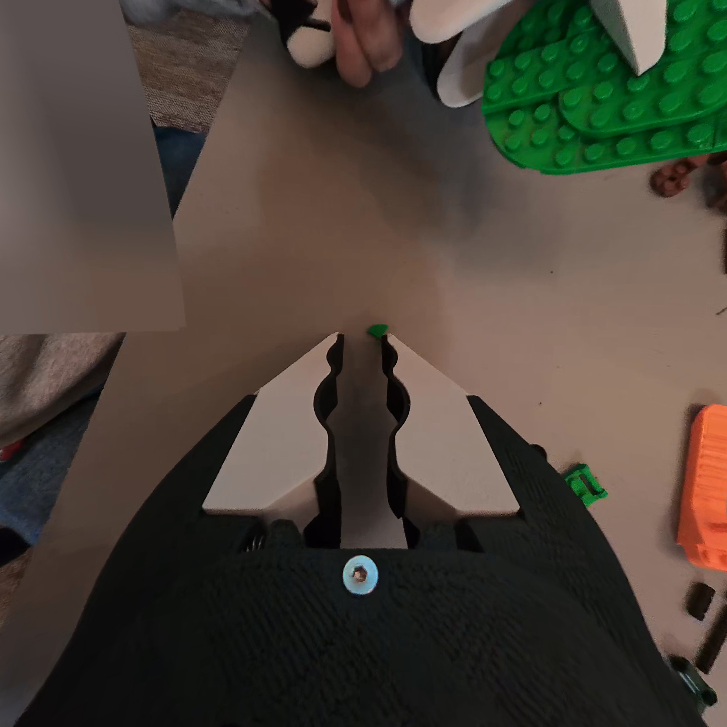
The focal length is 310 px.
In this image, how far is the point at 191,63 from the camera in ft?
3.273

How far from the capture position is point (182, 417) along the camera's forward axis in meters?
0.158

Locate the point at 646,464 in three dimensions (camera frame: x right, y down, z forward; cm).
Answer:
(13.7, 4.9, 14.8)

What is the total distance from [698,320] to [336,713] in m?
0.217

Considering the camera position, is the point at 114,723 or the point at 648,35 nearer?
the point at 114,723

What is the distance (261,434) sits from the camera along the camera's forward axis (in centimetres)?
8.2

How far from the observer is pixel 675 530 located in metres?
0.144

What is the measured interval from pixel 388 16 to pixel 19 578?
1.399 m

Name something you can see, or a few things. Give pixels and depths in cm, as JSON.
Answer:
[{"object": "grey bench", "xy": [393, 236], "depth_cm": 16.3}, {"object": "small green clip", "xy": [584, 484], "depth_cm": 14.6}]

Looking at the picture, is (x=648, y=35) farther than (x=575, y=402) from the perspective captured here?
No

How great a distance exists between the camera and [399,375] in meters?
0.104

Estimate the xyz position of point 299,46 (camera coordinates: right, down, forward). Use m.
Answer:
(-0.031, -0.154, 0.148)

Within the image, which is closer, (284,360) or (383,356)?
(383,356)

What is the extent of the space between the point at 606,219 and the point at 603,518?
0.494 ft

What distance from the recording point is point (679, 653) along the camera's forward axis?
13.9 centimetres

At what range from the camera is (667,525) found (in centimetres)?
14.5

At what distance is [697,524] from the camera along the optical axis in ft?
0.446

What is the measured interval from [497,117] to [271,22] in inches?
6.44
